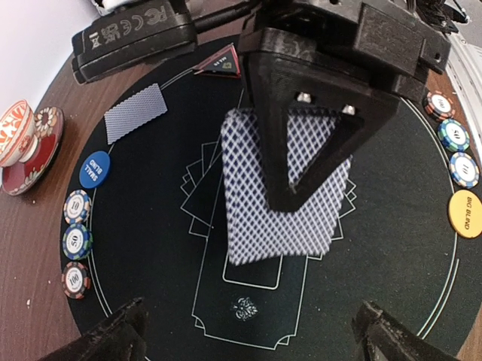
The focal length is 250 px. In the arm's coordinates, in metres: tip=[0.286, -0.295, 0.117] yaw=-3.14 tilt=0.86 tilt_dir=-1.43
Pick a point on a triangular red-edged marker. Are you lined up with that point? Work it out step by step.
Triangular red-edged marker: pixel (221, 64)
Going straight down, the gripper lands at: (270, 307)
Offset right in the picture ≈ -0.052 m
Offset up in the picture ≈ 0.272 m
Picture right, in the arm's axes = (cos(yaw), sin(yaw)) = (cos(-3.14), sin(-3.14)) = (-1.000, -0.002)
Picture up, in the arm's axes = (-sin(yaw), cos(yaw)) = (0.002, -1.000)
Move = offset right × picture right + offset up × picture up = -0.052 × (-1.000, -0.002) + 0.272 × (0.002, -1.000) = (0.053, -0.272) m
Target = tip + move = (0.286, -0.295) + (0.053, -0.272) = (0.339, -0.567) m
Distance to move = √(0.053² + (-0.272)²) = 0.277 m
Lined up (within 0.02 m)? 0.277 ≥ 0.02, so no
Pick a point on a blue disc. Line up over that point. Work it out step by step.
Blue disc: pixel (94, 171)
Going straight down, the gripper lands at: (270, 307)
Offset right in the picture ≈ -0.200 m
Offset up in the picture ≈ 0.133 m
Picture right, in the arm's axes = (cos(yaw), sin(yaw)) = (cos(-3.14), sin(-3.14)) = (-1.000, -0.002)
Picture up, in the arm's axes = (-sin(yaw), cos(yaw)) = (0.002, -1.000)
Move = offset right × picture right + offset up × picture up = -0.200 × (-1.000, -0.002) + 0.133 × (0.002, -1.000) = (0.200, -0.133) m
Target = tip + move = (0.286, -0.295) + (0.200, -0.133) = (0.486, -0.428) m
Distance to move = √(0.200² + (-0.133)²) = 0.240 m
Lined up before moving (within 0.02 m)? 0.240 ≥ 0.02, so no
